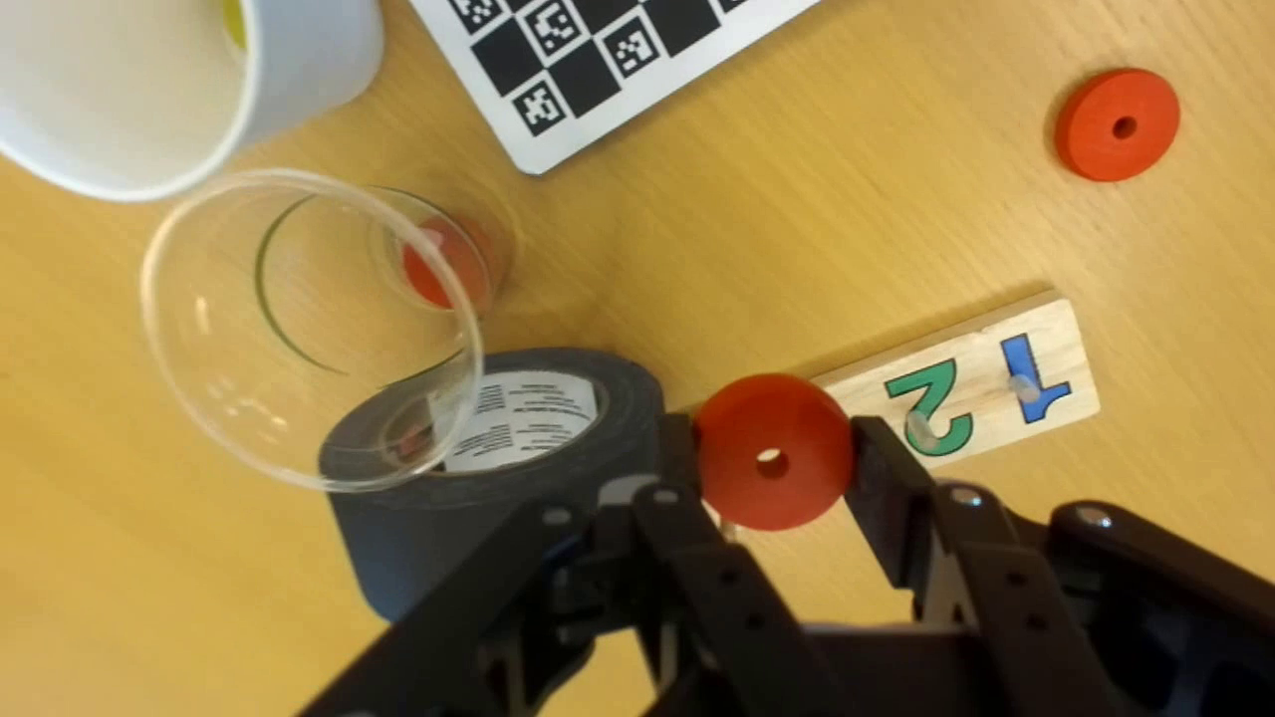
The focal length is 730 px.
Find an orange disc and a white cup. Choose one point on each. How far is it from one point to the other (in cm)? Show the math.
Orange disc: pixel (1122, 113), depth ~ 24.6 cm
White cup: pixel (139, 96), depth ~ 22.9 cm
Gap in the image plane ~ 31.9 cm
Depth gap = 24.6 - 22.9 = 1.7 cm
Straight-line distance = sqrt(gap in the image plane**2 + depth gap**2) = sqrt(31.9**2 + 1.7**2) = 31.9 cm
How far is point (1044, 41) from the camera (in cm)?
24.9
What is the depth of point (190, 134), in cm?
23.1
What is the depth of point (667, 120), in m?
0.27
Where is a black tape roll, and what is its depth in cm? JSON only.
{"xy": [418, 524], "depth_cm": 21.1}
